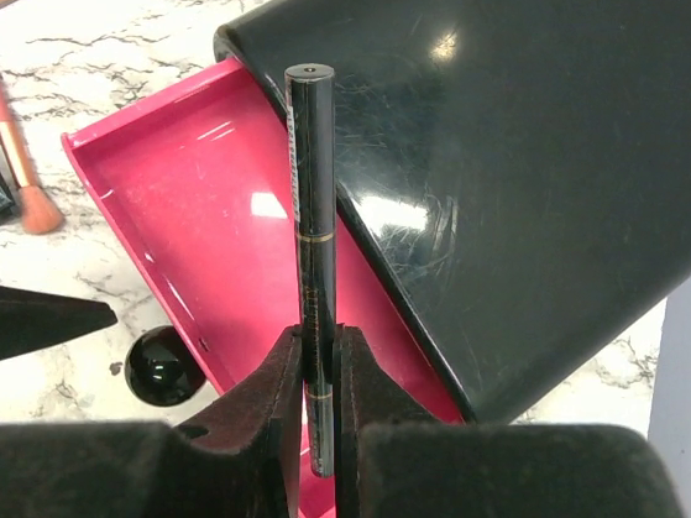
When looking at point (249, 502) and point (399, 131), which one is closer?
point (249, 502)

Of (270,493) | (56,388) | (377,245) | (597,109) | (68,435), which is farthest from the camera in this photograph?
(56,388)

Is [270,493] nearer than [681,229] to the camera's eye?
Yes

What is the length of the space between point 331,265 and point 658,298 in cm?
16.7

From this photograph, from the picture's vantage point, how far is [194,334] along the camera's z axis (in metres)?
0.178

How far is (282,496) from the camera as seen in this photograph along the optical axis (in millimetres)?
72

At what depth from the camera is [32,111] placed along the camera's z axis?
303 millimetres

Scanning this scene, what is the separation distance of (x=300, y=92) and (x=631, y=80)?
165 mm

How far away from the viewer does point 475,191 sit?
0.177 metres

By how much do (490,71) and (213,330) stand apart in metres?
0.145

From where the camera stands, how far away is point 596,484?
31 mm

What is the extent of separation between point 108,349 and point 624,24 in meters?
0.333

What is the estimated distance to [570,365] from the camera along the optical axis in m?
0.195

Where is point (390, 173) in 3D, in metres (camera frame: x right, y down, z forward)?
(0.015, -0.029, 0.169)

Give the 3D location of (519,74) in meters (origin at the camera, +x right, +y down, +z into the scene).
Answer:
(0.065, -0.068, 0.180)

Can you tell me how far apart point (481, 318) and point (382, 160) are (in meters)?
0.069

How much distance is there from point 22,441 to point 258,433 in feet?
0.133

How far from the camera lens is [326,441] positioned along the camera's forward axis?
149mm

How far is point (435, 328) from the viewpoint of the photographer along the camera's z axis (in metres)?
0.175

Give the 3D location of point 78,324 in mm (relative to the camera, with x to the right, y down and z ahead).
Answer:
(-99, 24, 178)

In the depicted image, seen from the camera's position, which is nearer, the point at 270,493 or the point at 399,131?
the point at 270,493

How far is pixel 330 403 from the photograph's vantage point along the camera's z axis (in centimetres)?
13.9

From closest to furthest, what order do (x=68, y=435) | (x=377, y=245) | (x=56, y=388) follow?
(x=68, y=435), (x=377, y=245), (x=56, y=388)
